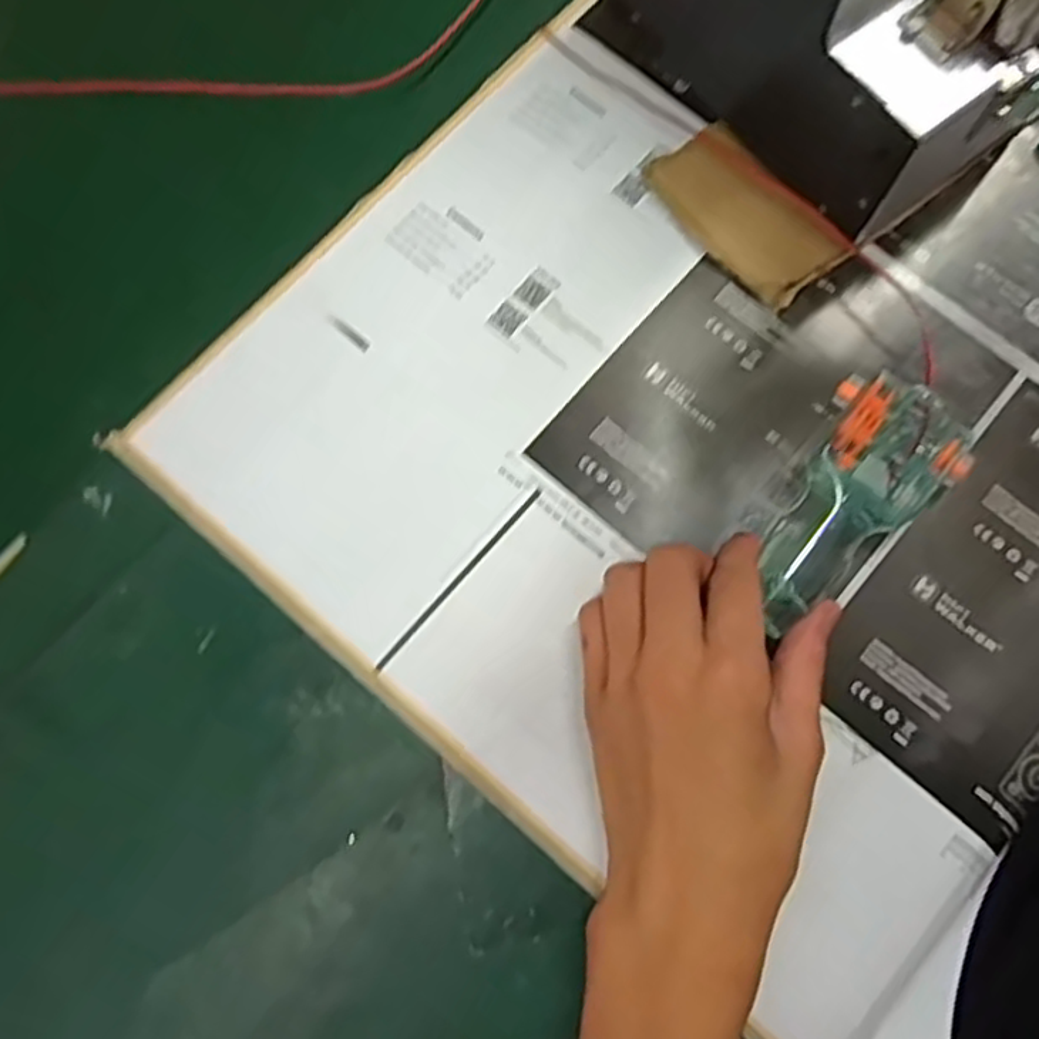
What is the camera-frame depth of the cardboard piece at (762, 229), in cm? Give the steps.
Edge pixels: (671, 151), (816, 279)
Physical size across the line of sight ≈ 9.2 cm
Size in the image = √((816 - 671)² + (279 - 151)²) = 193 px
Focal length ≈ 840 px
Depth = focal length × physical size / size in the image = 840 × 9.2 / 193 = 40.0 cm
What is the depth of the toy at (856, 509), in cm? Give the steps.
Edge pixels: (765, 624), (968, 435)
Physical size across the line of sight ≈ 11.8 cm
Size in the image = √((968 - 765)² + (624 - 435)²) = 277 px
Depth = focal length × physical size / size in the image = 840 × 11.8 / 277 = 35.8 cm
